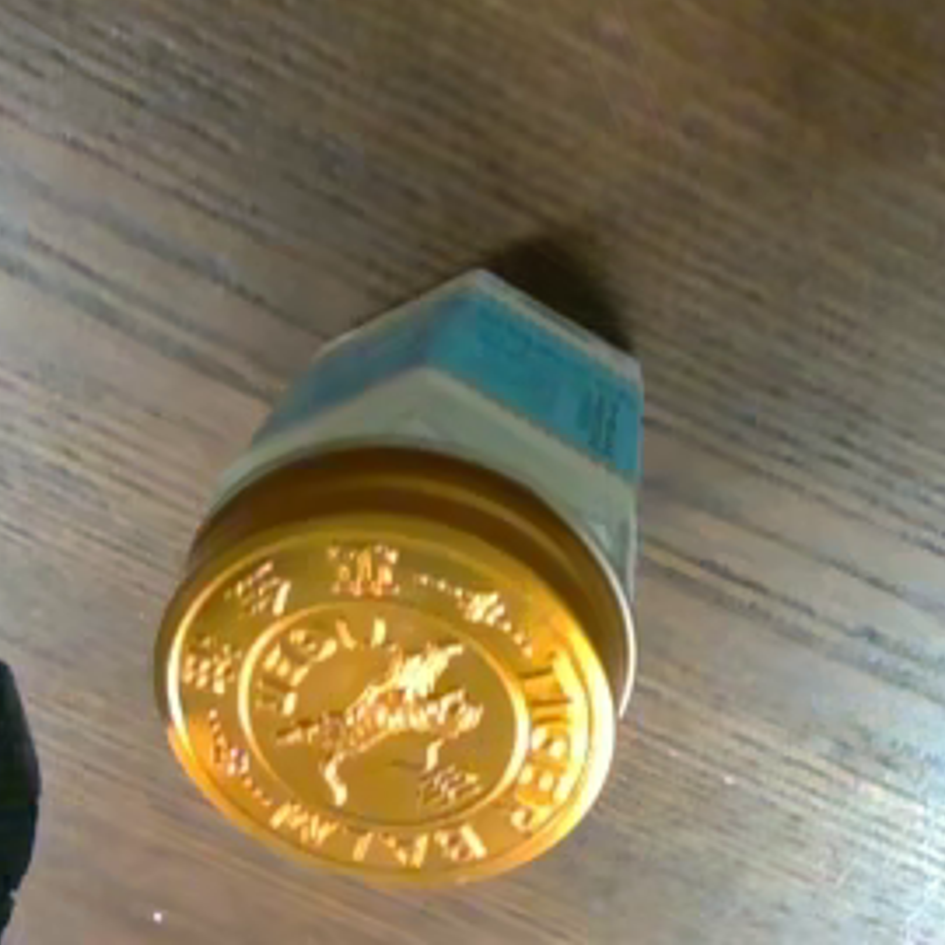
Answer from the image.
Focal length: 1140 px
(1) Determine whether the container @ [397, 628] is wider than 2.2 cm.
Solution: Yes.
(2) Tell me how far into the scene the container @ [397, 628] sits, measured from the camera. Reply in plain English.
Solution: The container @ [397, 628] sits 0.089 m from the camera.
